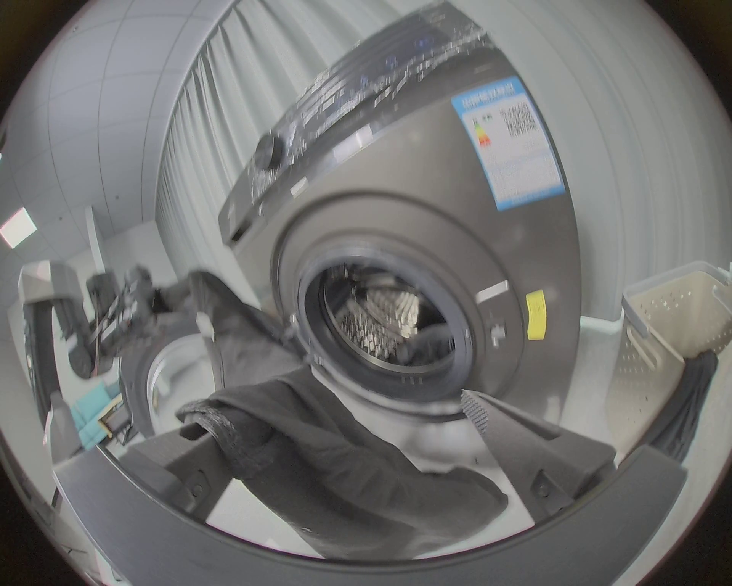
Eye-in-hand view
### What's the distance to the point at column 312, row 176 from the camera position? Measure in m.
0.224 m

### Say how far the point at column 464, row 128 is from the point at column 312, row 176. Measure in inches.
7.0 in

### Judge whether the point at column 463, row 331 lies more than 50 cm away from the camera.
No

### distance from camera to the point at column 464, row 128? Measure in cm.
13.1 cm

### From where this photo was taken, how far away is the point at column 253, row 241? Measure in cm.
35.3 cm

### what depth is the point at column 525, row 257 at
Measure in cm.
15.6 cm

